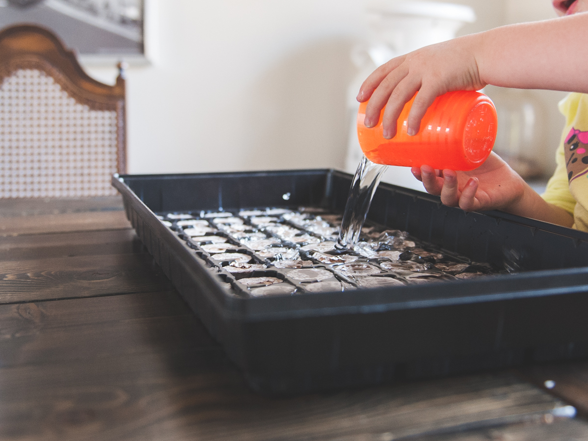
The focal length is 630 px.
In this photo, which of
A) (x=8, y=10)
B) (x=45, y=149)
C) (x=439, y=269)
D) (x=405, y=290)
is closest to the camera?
(x=405, y=290)

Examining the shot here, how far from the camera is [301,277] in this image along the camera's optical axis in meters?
0.62

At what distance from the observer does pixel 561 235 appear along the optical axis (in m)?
0.61

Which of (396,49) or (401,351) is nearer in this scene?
(401,351)

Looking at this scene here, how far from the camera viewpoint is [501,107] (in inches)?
94.3

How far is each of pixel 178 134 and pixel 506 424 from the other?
208 centimetres

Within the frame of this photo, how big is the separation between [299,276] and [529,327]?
0.75ft

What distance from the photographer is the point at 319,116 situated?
2.48m

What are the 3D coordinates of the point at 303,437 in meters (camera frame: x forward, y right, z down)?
(0.38, 0.01, 0.13)

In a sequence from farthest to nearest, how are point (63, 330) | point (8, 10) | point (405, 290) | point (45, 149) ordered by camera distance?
point (8, 10)
point (45, 149)
point (63, 330)
point (405, 290)

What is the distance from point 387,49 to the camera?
2.27m

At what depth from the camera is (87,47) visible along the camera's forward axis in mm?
2158

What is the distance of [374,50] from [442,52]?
1.70m

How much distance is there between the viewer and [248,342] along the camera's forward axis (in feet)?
1.30

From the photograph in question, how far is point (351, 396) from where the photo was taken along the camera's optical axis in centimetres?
43

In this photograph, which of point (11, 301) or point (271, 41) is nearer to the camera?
point (11, 301)

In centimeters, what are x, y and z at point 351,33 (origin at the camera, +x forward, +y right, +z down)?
(248, 23, -75)

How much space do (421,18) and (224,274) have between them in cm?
182

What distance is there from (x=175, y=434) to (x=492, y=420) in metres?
0.20

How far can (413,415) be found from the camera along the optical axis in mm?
413

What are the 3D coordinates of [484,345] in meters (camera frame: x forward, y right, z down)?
(0.45, 0.13, 0.09)

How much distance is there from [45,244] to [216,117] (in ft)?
5.22
